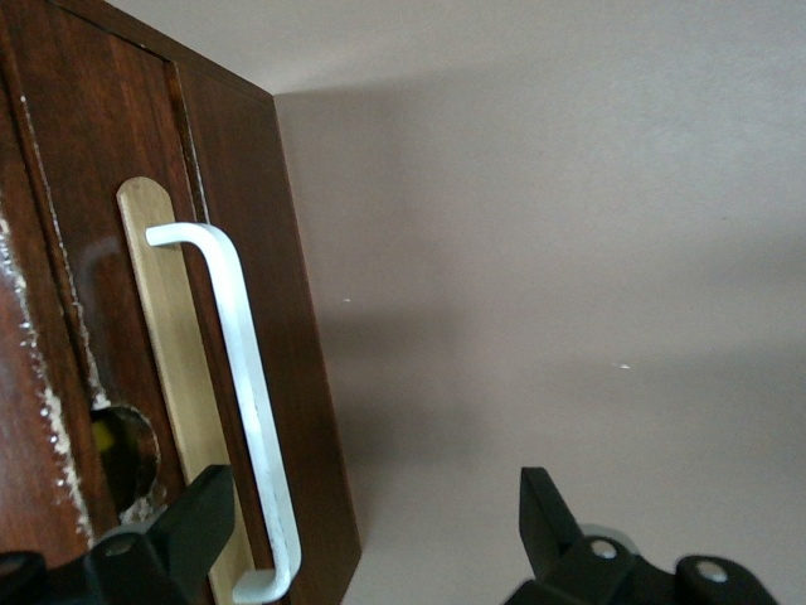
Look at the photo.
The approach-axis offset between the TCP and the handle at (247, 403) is 37 millimeters.
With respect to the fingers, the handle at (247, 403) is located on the left.
